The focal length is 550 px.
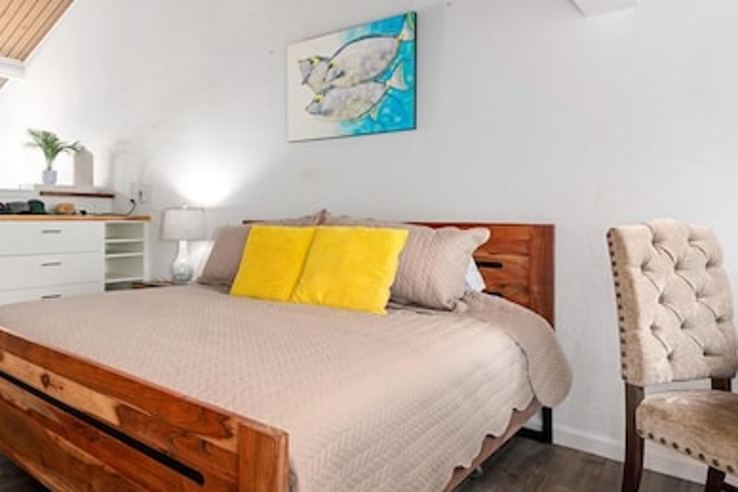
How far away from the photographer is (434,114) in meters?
3.04

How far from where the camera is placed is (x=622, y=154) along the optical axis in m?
2.60

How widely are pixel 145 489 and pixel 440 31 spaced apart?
260 cm

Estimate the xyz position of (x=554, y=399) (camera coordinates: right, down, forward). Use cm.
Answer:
(76, 64, 250)

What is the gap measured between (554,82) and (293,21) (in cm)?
176

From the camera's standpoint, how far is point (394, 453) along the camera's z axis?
1.45 m

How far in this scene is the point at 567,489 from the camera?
92.8 inches

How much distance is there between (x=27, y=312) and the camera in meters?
2.17

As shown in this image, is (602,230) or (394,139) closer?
(602,230)

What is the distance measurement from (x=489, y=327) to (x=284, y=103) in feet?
6.93

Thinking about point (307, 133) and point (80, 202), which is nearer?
point (307, 133)

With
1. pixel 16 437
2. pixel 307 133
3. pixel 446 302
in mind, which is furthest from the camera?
pixel 307 133

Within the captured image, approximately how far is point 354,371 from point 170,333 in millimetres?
756

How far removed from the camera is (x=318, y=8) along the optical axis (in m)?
3.43

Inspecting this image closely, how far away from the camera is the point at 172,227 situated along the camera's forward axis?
3805mm

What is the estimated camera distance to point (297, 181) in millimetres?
3582

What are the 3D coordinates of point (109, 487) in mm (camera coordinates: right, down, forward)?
(-725, 668, 1480)

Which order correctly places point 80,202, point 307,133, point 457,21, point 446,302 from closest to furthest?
point 446,302 < point 457,21 < point 307,133 < point 80,202

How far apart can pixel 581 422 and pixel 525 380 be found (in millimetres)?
609

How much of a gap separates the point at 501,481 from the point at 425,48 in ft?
7.10

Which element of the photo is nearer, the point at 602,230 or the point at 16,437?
the point at 16,437

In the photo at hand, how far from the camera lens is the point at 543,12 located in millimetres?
2732

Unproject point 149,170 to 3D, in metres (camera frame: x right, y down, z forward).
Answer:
(-1.89, -0.66, 4.44)
